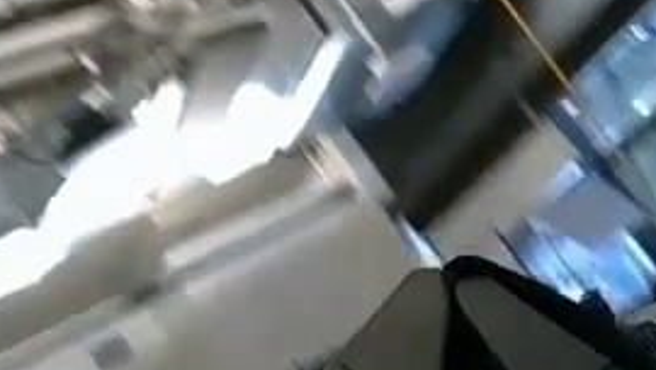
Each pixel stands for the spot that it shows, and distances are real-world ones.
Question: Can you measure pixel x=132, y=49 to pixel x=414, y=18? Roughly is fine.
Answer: 0.9 m.

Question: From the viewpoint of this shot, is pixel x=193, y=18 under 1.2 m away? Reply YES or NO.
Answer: NO.

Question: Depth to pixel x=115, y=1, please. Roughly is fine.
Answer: 1.9 m.

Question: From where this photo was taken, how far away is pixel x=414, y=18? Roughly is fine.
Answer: 2.5 m.

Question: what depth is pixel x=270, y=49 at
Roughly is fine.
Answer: 2.3 m.

